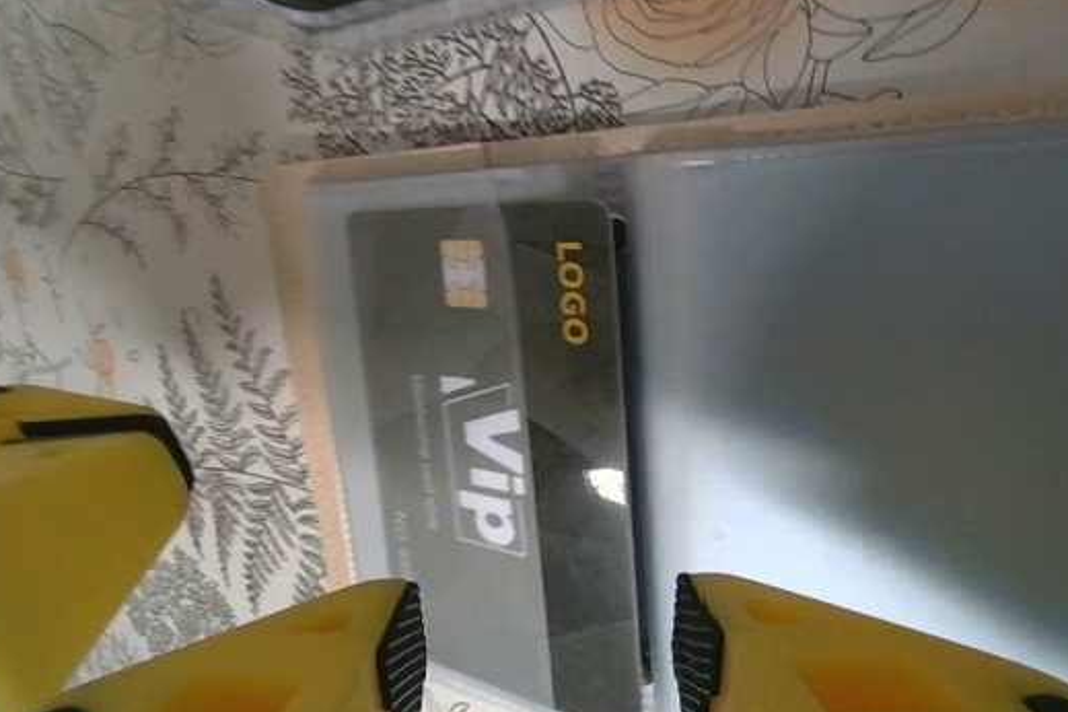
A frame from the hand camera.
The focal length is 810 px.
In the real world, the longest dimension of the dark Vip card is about 3.4 in.
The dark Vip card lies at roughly 5.1 in from the camera.
